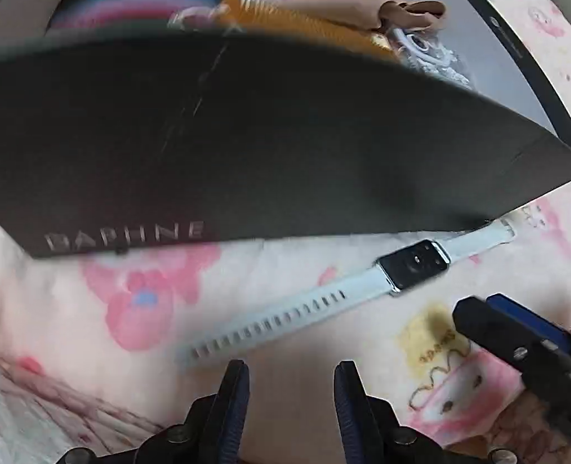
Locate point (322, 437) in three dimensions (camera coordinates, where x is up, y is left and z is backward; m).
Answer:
(-0.096, -0.018, -0.141)

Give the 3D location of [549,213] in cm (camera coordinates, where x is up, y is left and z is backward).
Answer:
(2.8, -24.7, -25.5)

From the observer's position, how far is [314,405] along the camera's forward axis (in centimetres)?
14.5

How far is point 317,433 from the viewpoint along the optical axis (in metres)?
0.14

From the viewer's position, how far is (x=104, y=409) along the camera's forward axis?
0.12 metres

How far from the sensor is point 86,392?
0.13 metres

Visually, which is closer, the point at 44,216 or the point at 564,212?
the point at 44,216

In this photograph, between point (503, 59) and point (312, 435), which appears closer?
point (312, 435)

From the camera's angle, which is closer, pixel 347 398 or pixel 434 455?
pixel 434 455

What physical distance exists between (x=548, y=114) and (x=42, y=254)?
0.28 metres

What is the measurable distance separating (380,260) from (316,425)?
9.0cm

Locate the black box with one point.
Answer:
(235,143)

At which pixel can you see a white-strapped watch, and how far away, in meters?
[413, 266], 0.173 meters

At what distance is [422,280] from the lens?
0.558ft

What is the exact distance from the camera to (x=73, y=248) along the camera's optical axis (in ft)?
0.44

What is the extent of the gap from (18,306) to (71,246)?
1.72 inches

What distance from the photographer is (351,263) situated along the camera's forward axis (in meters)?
0.18

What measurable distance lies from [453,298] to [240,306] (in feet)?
0.40

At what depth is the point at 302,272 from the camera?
0.560ft
